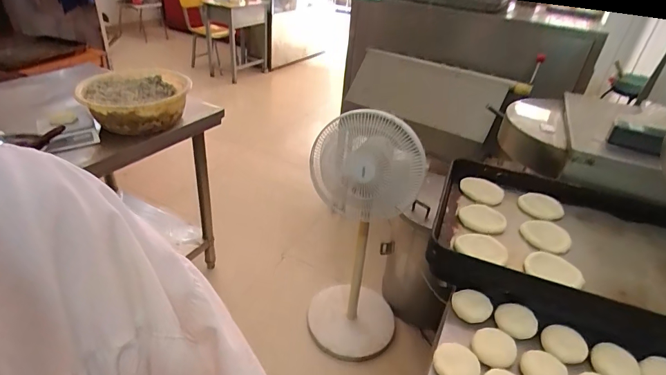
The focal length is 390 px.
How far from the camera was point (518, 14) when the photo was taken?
2.039 metres

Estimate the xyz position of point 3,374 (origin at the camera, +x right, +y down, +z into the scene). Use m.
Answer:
(-0.134, 0.076, 0.158)

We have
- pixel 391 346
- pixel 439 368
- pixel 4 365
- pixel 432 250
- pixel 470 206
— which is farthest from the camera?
pixel 391 346

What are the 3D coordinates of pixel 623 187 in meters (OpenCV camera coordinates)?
(0.711, -0.001, 0.955)

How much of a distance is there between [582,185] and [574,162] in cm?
6.5

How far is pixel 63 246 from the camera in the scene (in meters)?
0.183

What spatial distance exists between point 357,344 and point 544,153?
41.36 inches

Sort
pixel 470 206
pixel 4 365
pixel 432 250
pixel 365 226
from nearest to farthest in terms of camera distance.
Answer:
pixel 4 365
pixel 432 250
pixel 470 206
pixel 365 226

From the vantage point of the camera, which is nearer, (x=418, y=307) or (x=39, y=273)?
(x=39, y=273)

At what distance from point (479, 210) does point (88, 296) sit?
0.851m

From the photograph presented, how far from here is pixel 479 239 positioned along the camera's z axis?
0.818 metres

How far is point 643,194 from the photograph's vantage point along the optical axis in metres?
0.946

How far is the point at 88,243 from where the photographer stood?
191 mm

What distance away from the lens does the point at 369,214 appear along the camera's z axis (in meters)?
1.284

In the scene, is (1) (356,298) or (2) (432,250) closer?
(2) (432,250)

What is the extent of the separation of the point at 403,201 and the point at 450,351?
630 millimetres

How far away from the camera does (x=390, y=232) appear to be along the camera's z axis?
1480 mm

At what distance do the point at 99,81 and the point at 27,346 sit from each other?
1423 millimetres

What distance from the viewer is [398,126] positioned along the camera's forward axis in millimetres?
1143

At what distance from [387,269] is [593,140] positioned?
0.880m

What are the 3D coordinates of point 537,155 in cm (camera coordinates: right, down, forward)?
(56.9, -9.0, 108.8)

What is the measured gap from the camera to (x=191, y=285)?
23.1 centimetres

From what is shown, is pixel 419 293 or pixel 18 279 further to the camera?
pixel 419 293
